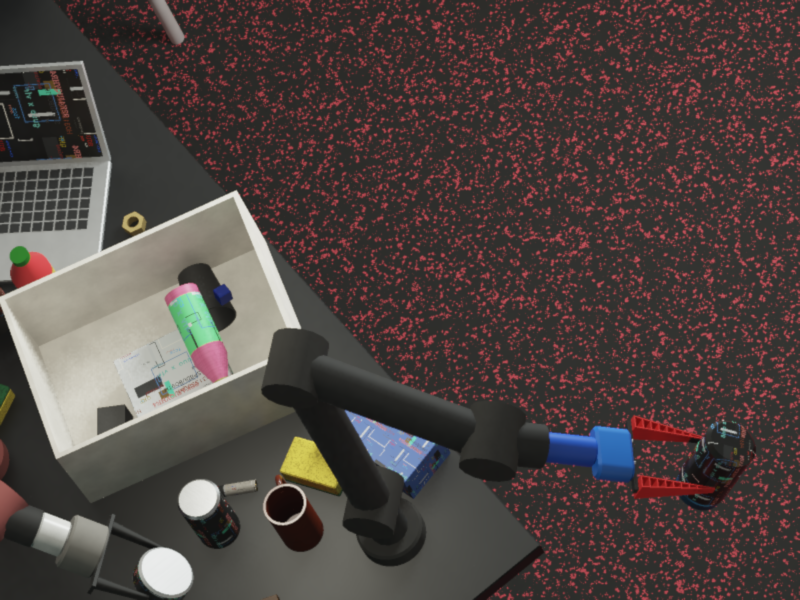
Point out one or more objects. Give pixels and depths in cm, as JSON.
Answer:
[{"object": "bottle", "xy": [198, 331], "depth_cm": 528.1}, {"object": "battery", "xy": [238, 488], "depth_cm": 527.3}]

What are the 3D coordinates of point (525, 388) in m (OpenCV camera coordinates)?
(0.227, 0.160, 6.301)

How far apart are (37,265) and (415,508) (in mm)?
717

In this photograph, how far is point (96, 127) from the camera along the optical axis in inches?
218.63

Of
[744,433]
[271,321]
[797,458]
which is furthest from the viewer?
[797,458]

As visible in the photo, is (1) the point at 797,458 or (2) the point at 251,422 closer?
(2) the point at 251,422

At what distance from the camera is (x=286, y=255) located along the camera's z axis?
653.8 cm

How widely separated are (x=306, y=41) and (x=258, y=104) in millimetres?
159

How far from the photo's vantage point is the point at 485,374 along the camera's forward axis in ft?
20.775

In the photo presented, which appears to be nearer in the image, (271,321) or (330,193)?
(271,321)

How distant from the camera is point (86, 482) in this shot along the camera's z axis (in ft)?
17.327

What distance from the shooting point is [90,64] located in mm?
5699

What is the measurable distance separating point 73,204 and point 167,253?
0.256 m

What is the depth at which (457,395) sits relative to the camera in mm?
6326

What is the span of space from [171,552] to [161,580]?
5.3cm

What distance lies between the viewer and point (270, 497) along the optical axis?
16.937ft

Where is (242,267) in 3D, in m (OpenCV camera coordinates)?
(-0.247, -0.051, 5.460)

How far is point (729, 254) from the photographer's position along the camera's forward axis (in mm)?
6328
